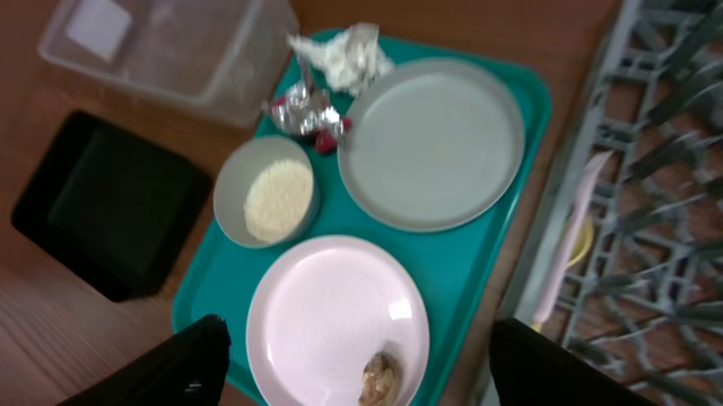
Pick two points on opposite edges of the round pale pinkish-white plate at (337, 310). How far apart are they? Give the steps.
Physical size ≈ 18.5 cm
Edge pixels: (247, 320), (427, 320)
Size in pixels = 427 - 247 = 180 px
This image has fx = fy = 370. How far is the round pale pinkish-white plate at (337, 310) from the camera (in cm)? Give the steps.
Depth = focal length × physical size / size in pixels = 370 × 18.5 / 180 = 38.0 cm
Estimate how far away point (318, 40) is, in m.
0.459
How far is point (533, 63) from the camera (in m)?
0.381
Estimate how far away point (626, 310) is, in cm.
29.3
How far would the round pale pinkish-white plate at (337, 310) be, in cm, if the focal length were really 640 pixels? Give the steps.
Depth = focal length × physical size / size in pixels = 640 × 18.5 / 180 = 65.8 cm
